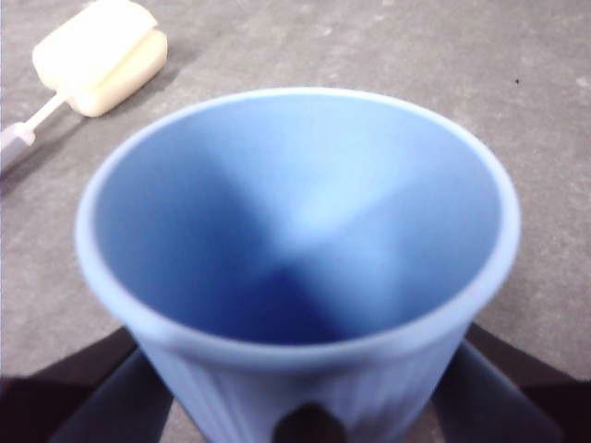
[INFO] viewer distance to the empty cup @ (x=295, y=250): 124 mm.
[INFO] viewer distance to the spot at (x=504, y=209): 68 mm.
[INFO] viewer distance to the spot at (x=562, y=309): 171 mm.
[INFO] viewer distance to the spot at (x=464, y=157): 82 mm.
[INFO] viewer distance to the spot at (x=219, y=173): 105 mm.
